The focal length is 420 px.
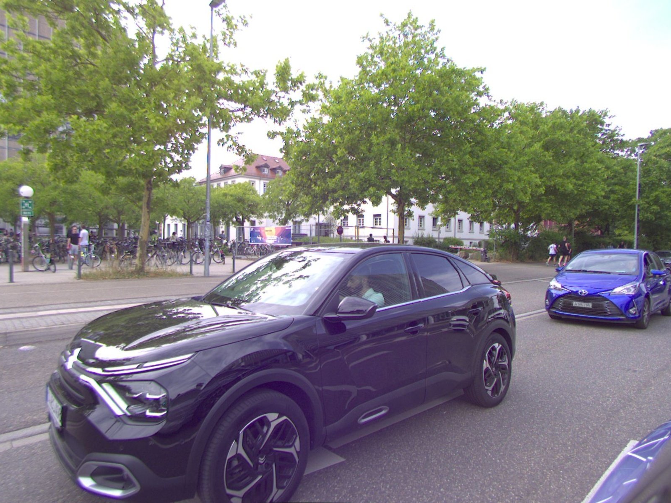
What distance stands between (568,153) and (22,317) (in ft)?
119

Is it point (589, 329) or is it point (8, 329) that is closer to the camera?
point (8, 329)

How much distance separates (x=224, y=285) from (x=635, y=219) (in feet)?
124

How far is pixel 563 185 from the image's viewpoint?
1048 inches

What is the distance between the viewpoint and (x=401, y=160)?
17.1m

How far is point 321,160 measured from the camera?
18814 millimetres

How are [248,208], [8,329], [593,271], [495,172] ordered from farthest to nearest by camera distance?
[248,208]
[495,172]
[593,271]
[8,329]

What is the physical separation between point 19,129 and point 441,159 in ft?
49.5

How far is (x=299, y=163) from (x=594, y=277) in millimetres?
14616

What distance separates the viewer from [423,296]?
439 centimetres

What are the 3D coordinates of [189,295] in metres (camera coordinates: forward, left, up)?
(3.43, 1.23, -0.36)

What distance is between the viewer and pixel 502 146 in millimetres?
18257

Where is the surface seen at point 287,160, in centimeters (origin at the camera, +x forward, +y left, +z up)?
(2009, 237, 427)

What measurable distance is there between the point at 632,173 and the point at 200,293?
44.2 metres

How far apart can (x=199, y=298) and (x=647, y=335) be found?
7.57 meters

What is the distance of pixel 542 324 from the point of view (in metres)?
8.33

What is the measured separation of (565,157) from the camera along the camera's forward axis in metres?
29.7

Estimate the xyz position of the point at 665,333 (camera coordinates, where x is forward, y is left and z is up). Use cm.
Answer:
(761, -566, -136)

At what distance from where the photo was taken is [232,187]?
3608cm

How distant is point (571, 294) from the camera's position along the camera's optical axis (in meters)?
8.57

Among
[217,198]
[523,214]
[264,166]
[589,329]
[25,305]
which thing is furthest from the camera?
[264,166]

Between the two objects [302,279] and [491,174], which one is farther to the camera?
[491,174]

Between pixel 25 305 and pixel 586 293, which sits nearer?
pixel 25 305
